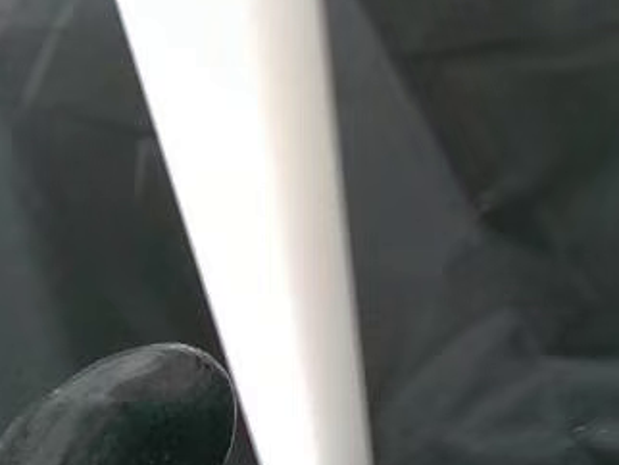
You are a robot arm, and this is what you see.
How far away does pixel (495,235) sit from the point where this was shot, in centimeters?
25.2 centimeters
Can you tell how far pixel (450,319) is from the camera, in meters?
0.218 meters
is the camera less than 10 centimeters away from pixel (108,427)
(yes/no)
yes
